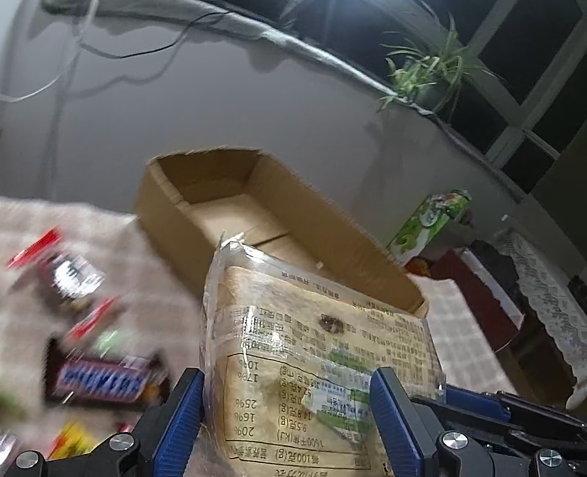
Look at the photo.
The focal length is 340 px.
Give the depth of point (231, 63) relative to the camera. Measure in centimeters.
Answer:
59.1 centimeters
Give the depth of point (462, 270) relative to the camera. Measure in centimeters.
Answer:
84.9 centimeters
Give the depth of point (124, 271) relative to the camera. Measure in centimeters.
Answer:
24.8 centimeters
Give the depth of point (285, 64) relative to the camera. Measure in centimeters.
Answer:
62.2 centimeters
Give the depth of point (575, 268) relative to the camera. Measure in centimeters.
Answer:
129.1 centimeters
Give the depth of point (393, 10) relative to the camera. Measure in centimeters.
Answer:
124.7 centimeters
